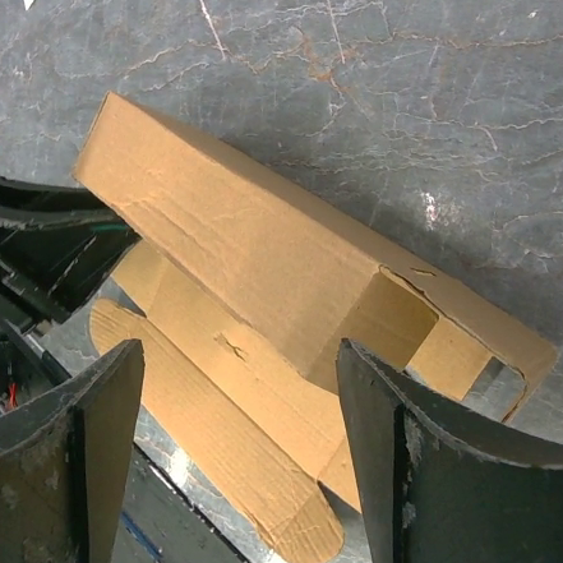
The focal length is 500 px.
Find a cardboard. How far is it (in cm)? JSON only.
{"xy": [296, 270], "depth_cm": 18.3}
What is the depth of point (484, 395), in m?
0.234
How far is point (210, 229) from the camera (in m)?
0.209
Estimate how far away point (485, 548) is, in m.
0.061
